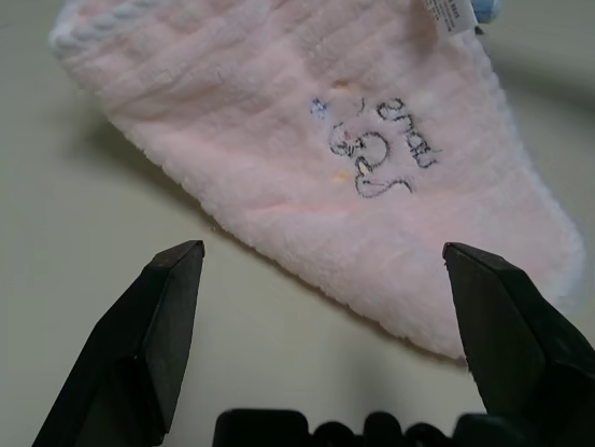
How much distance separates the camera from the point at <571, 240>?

Around 23.2 centimeters

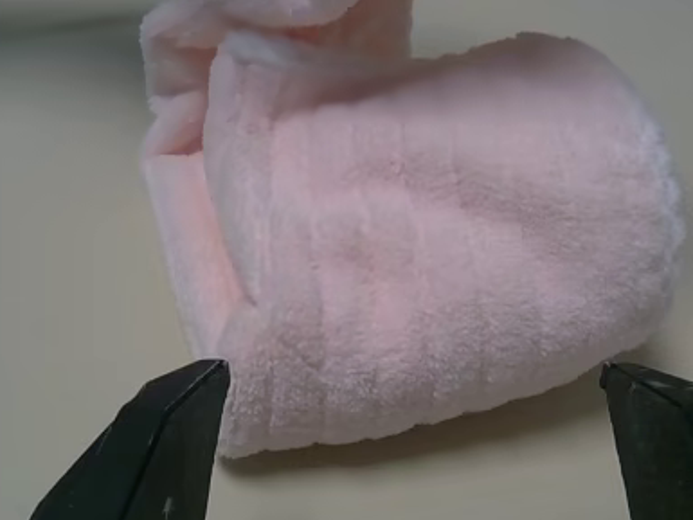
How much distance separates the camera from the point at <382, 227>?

Around 17.6 centimeters

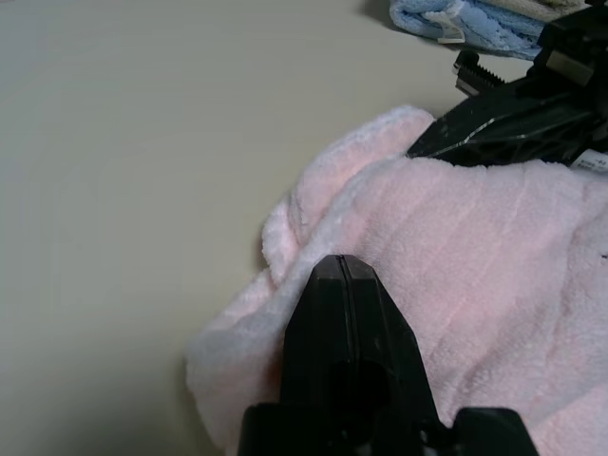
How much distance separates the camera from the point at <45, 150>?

Around 17.8 centimeters

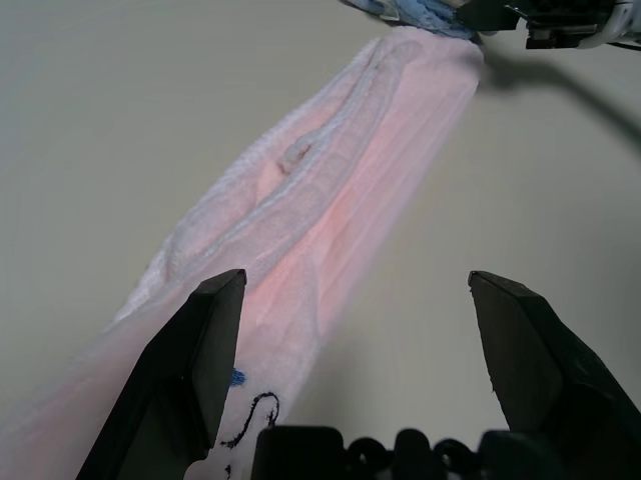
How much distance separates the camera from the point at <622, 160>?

Around 40.0 centimeters

